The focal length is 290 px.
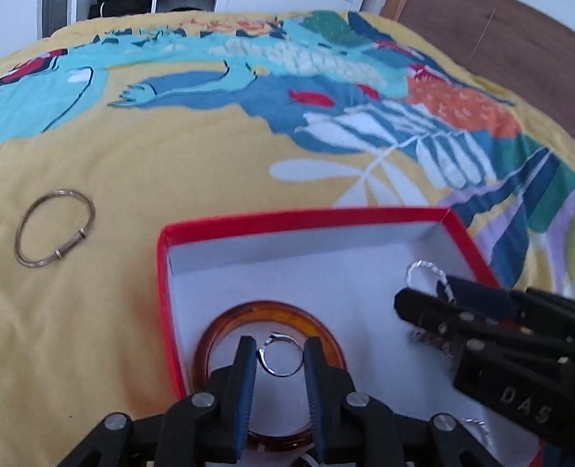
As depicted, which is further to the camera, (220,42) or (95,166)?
(220,42)

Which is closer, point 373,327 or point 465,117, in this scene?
point 373,327

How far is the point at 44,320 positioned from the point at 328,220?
175 millimetres

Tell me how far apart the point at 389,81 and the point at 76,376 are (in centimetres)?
65.9

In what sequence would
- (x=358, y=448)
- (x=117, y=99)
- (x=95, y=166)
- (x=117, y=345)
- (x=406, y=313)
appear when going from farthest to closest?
(x=117, y=99) > (x=95, y=166) > (x=406, y=313) > (x=117, y=345) > (x=358, y=448)

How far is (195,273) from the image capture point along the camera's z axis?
0.506 ft

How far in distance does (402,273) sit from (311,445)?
13.2 centimetres

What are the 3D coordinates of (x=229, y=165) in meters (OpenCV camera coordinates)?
(-0.045, -0.054, 0.221)

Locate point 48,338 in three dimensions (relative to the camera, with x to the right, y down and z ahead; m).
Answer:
(-0.128, 0.052, 0.108)

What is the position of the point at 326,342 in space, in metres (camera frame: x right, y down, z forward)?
(0.021, 0.056, 0.142)

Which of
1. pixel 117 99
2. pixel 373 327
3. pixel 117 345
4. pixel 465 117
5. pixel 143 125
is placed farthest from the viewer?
pixel 465 117

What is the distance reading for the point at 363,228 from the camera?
182mm

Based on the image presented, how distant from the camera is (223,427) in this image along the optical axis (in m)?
0.063

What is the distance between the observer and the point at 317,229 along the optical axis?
0.548 ft

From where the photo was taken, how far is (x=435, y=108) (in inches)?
18.07

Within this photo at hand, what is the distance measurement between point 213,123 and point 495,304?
0.882 feet

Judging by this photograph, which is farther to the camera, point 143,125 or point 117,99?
point 117,99

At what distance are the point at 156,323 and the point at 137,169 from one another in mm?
131

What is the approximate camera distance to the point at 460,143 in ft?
1.272

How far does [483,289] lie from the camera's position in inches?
5.65

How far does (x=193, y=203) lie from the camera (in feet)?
0.621

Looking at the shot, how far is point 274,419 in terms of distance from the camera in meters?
0.114

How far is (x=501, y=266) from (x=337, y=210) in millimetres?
194
